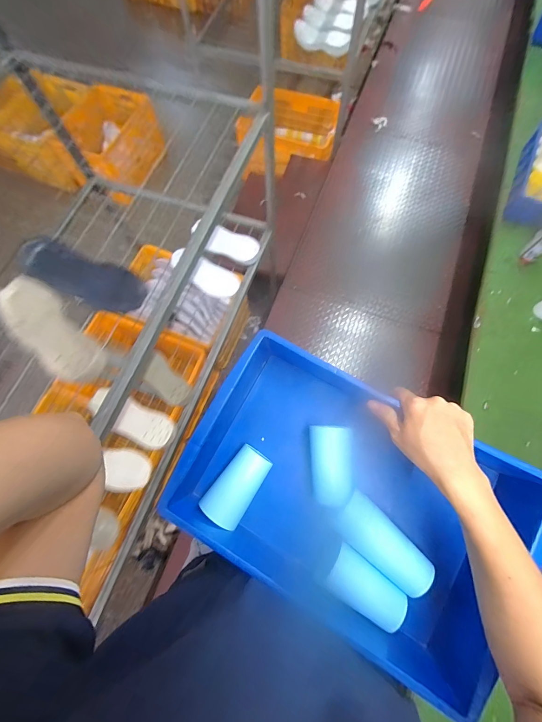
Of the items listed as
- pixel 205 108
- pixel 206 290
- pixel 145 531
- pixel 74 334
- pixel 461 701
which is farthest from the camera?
pixel 145 531

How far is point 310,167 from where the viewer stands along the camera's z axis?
1.835 m

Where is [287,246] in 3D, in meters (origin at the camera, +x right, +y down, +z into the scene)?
(0.084, -0.601, 1.588)

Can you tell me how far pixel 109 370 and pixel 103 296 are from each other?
162 millimetres

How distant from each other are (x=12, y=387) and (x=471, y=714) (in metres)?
0.855

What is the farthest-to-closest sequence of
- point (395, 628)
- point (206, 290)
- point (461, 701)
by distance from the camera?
point (206, 290), point (395, 628), point (461, 701)

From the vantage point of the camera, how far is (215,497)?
1.378ft

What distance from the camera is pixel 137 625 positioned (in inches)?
10.66

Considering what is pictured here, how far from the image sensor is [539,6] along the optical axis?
1382mm

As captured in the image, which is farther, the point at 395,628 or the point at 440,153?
the point at 440,153

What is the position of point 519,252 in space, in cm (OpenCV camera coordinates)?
(87.0, -38.0, 106.6)

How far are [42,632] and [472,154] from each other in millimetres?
2232

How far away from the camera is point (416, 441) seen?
334mm

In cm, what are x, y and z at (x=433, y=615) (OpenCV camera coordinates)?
(19.4, 30.5, 36.2)

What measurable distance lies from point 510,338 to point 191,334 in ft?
4.637

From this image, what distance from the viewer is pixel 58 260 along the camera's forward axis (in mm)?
653

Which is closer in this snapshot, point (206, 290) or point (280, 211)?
point (206, 290)

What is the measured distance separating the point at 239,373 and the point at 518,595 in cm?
35.5

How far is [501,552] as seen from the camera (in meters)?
0.282

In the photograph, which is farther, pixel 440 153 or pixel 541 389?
pixel 440 153

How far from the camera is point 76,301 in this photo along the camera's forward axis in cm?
63.5

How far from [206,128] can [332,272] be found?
0.860 meters

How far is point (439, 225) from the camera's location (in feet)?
5.103
